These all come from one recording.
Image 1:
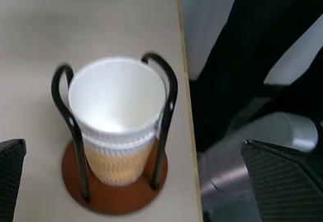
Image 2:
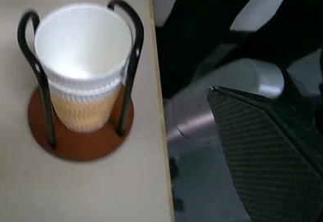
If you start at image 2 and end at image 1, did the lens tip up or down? up
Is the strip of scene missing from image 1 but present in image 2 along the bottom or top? bottom
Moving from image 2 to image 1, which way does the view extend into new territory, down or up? up
